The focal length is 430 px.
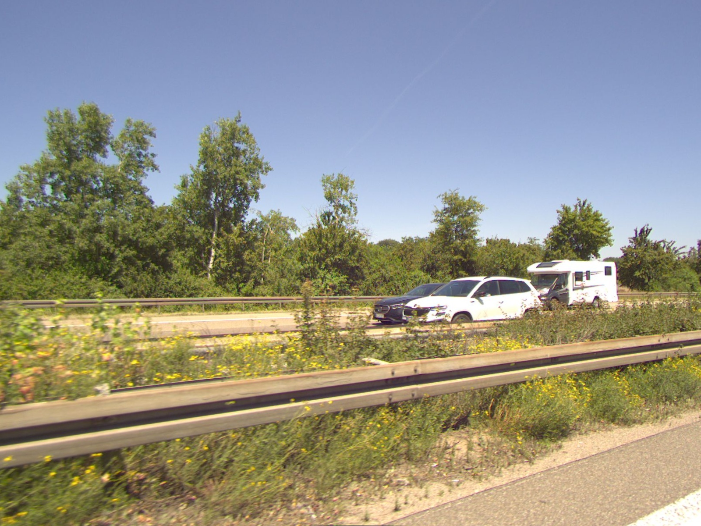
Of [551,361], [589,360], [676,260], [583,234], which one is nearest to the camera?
[551,361]

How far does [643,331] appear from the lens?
5.43 m

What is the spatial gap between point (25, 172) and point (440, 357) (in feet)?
83.9

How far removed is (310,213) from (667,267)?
44.6m

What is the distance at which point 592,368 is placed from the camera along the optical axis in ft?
16.2

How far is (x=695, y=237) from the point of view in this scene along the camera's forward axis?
178ft

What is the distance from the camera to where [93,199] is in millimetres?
22020

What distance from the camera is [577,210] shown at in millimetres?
41105

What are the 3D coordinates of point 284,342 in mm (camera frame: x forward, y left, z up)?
(4410, 674, -782)

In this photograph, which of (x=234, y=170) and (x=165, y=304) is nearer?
(x=165, y=304)

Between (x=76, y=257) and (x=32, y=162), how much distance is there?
4870 mm

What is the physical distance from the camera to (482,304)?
1177cm

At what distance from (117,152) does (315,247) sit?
12.6 meters

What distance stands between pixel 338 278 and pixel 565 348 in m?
23.5

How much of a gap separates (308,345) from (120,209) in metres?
23.0

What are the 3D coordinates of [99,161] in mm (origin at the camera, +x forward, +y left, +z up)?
(22726, 13010, 5063)

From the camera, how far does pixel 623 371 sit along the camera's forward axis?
5.35m

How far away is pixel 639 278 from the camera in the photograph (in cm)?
5038

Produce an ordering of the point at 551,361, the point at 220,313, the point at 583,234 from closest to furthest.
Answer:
the point at 551,361 < the point at 220,313 < the point at 583,234

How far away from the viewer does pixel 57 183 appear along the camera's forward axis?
22292mm

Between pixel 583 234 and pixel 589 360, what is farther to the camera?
pixel 583 234

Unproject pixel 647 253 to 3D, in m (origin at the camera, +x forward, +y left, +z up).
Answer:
(47.72, -33.34, 1.04)

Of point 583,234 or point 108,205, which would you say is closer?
point 108,205
